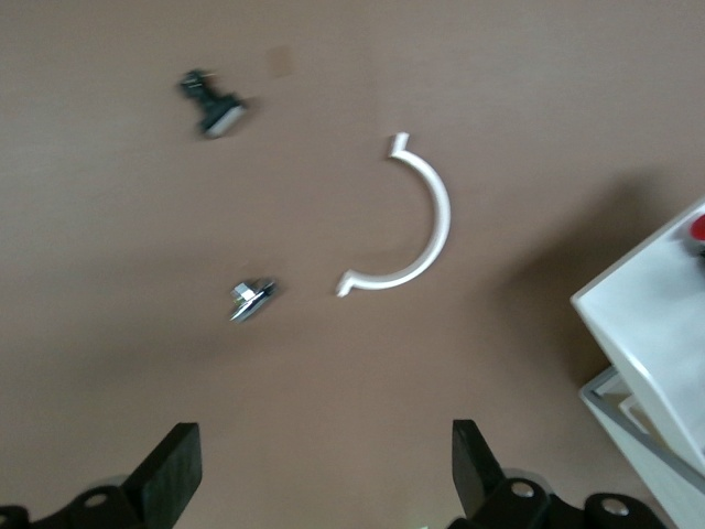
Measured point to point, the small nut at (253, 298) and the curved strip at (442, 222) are 9.2 inches apart.
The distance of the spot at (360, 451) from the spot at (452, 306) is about 9.1 inches.
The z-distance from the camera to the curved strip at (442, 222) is 19.3 inches.
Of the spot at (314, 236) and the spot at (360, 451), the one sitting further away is the spot at (360, 451).
